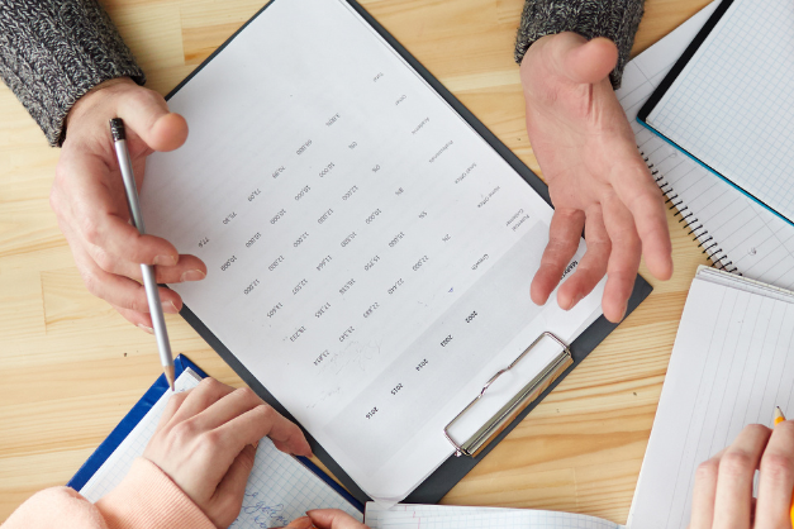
Q: Estimate the real-world distance between the silver pen at pixel 143,266 and pixel 584,296.
a: 266 mm
b: 558 mm
A: a
Q: how far apart pixel 752,51 and pixel 760,298
a: 289 mm
b: 164 mm
c: 93 mm
d: 53 mm
A: b
Q: Along the viewing direction, how far away is the silver pen at pixel 143,266?
a: 556 mm
b: 395 mm
A: a
